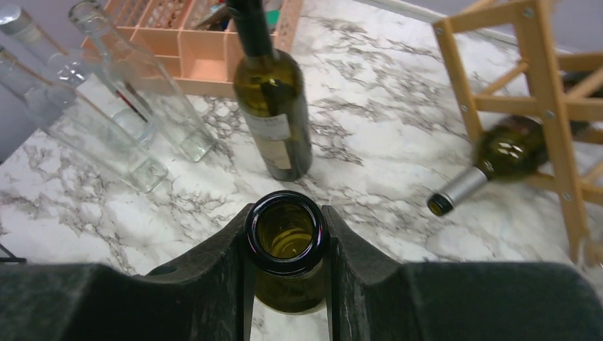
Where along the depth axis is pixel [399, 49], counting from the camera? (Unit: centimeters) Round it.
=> It's 56 centimeters away.
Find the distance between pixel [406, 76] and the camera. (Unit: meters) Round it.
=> 0.53 meters from the camera.
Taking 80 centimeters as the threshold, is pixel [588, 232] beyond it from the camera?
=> No.
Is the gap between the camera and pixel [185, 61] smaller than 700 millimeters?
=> Yes.
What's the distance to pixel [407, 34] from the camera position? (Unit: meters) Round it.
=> Estimated at 0.57 meters.
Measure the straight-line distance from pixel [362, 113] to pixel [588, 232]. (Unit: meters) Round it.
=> Estimated: 0.32 meters.
